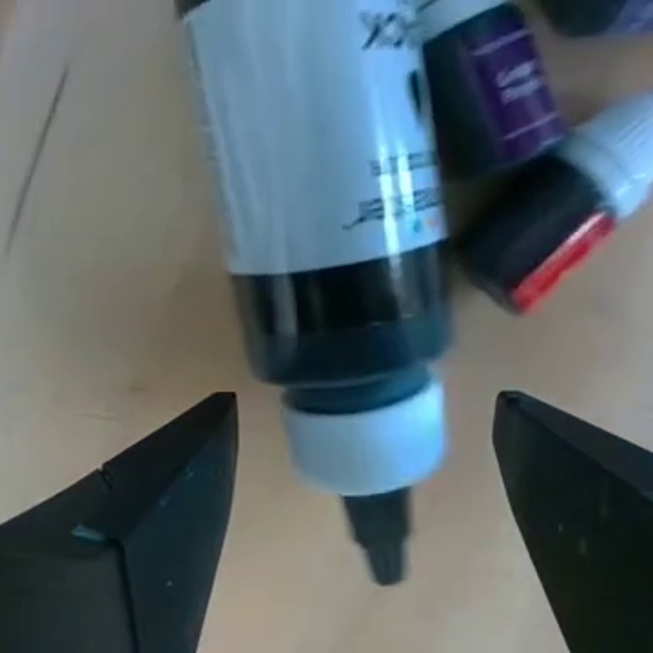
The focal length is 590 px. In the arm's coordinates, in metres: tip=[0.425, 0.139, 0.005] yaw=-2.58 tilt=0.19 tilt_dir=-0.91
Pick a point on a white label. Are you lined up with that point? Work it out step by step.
White label: pixel (327, 200)
Spot straight below the gripper: (381, 426)
Error right in the image ≈ -0.010 m
Error up in the image ≈ 0.039 m
Image right, in the arm's axes = (cos(yaw), sin(yaw)) = (cos(-2.58), sin(-2.58)) = (-0.846, -0.533)
Image up, in the arm's axes = (-sin(yaw), cos(yaw)) = (0.533, -0.846)
Move = error right × image right + error up × image up = -0.010 × (-0.846, -0.533) + 0.039 × (0.533, -0.846) = (0.029, -0.028) m
New position = tip + move = (0.425, 0.139) + (0.029, -0.028) = (0.454, 0.111) m
Length of the move = √(0.029² + (-0.028)²) = 0.040 m
Lined up (within 0.02 m)? 0.040 ≥ 0.02, so no
